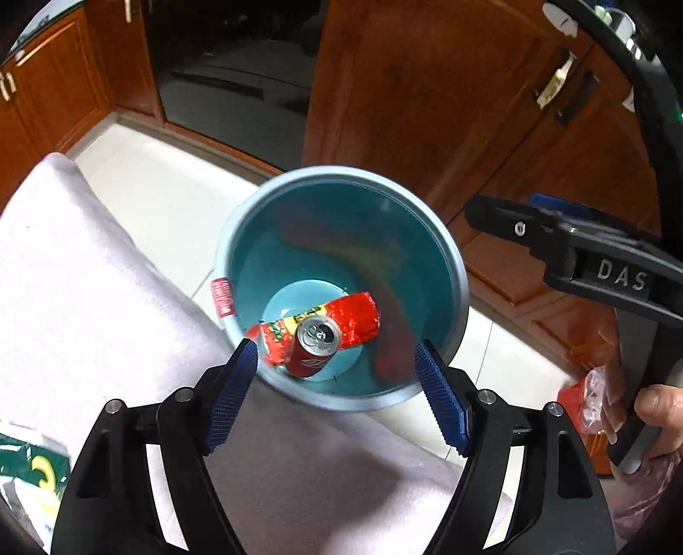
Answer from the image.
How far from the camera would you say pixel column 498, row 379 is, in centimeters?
About 67 cm.

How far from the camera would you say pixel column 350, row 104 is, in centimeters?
About 41 cm.

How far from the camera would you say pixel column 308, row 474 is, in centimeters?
About 11 cm.

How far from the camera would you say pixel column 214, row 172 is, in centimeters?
About 77 cm.

